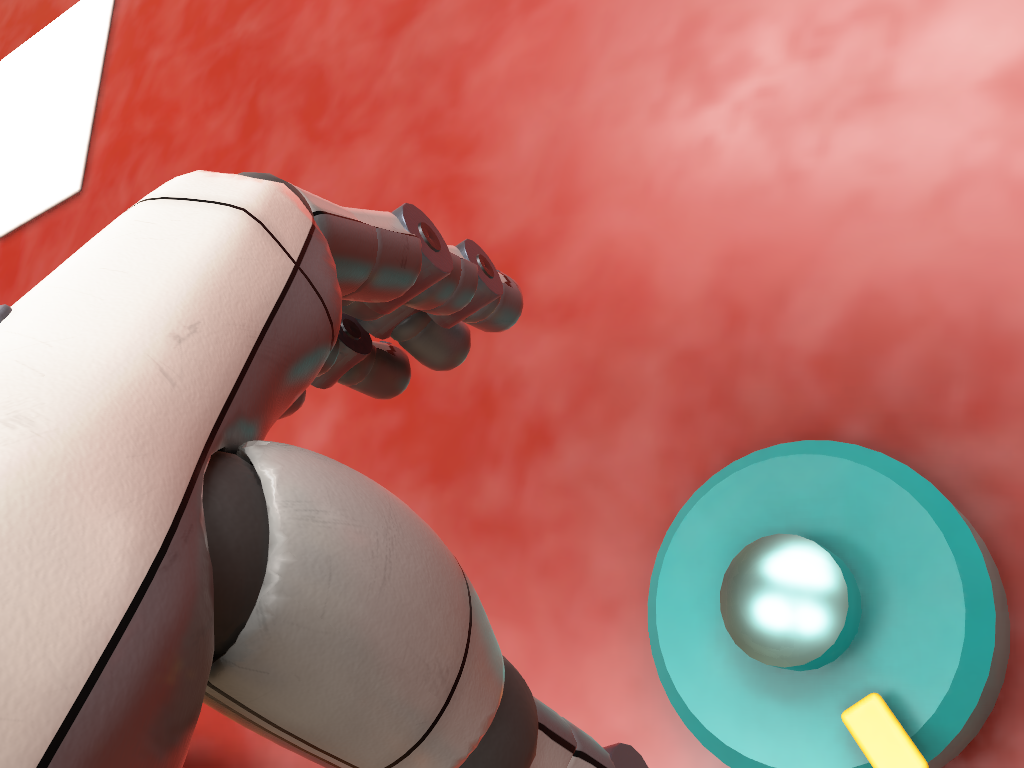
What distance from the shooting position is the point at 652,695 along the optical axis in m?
0.318

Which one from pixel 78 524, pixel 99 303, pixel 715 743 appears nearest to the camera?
pixel 78 524

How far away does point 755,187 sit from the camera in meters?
0.357

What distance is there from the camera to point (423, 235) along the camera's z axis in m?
0.181

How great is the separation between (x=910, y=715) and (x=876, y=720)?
1.0 cm

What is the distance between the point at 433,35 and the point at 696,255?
8.59 inches

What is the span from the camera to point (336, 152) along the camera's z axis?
51.4cm

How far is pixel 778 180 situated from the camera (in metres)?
0.353

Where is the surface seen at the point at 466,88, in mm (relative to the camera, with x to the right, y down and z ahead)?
(-22, -144, 470)

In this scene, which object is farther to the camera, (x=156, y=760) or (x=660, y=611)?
(x=660, y=611)

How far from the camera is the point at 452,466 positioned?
0.399m

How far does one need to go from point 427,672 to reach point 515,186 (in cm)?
34.4

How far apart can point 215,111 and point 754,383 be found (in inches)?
16.33

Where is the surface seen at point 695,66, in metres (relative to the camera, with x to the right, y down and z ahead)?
(0.074, -0.129, 0.392)

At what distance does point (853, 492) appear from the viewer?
0.274 m

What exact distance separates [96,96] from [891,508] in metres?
0.642

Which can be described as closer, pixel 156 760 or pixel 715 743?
pixel 156 760

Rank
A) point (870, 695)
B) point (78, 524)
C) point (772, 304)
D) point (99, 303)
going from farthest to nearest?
1. point (772, 304)
2. point (870, 695)
3. point (99, 303)
4. point (78, 524)

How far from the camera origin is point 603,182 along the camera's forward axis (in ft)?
1.314

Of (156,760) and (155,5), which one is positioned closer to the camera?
(156,760)

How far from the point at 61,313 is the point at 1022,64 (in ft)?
1.039

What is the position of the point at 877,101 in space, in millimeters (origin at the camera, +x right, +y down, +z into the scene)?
(129, -99, 340)

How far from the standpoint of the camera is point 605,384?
1.207 feet
